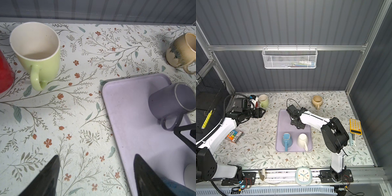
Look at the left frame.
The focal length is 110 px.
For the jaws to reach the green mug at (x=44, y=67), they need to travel 10 cm left, 4 cm up and 15 cm forward.
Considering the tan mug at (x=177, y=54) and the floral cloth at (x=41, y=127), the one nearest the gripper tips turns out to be the floral cloth.
